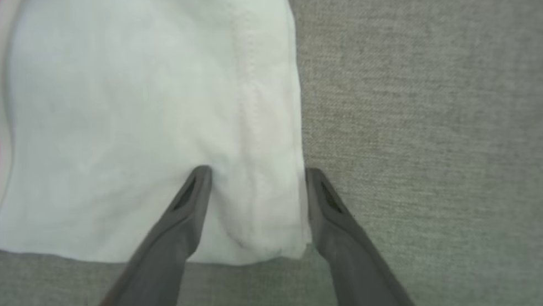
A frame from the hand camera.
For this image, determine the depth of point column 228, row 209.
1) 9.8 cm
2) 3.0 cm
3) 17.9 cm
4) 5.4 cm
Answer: 1
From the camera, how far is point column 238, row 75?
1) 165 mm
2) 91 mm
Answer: 2
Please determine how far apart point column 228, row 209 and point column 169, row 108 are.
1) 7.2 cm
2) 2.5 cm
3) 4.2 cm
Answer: 3
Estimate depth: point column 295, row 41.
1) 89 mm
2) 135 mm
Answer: 1
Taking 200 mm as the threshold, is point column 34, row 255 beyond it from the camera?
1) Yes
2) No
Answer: 2
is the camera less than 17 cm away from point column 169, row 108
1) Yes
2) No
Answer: 1
